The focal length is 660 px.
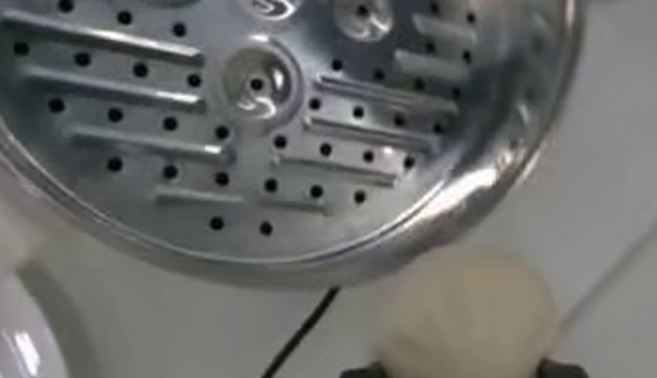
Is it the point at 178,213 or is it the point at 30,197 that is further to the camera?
the point at 178,213

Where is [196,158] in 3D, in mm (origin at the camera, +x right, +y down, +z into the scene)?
(-63, -15, 340)

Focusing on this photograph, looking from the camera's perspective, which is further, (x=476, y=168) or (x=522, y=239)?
(x=522, y=239)

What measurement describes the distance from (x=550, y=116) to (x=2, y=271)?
9.77 inches

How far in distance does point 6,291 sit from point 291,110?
0.707ft

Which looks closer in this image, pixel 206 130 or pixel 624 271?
pixel 206 130

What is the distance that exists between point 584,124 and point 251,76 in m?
0.359

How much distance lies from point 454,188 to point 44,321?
0.886 feet

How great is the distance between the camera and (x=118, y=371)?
0.463 meters

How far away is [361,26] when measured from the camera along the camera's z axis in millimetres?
362

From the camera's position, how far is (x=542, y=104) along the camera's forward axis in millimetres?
323

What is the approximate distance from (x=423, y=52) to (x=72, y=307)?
0.927 ft

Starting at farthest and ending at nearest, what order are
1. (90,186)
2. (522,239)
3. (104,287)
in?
(522,239) → (104,287) → (90,186)

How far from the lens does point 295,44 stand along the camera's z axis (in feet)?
1.159

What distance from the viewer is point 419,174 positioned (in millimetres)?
366

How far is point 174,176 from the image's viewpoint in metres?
0.336

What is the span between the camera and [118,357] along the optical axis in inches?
18.24

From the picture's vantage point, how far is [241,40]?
34.7 centimetres

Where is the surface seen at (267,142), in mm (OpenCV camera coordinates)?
(-30, -24, 350)

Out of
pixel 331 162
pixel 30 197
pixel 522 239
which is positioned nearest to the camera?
pixel 30 197

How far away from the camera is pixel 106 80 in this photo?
329 mm

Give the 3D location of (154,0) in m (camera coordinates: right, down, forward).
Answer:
(-0.081, -0.089, 0.335)

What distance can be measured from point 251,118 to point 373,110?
6.6 cm
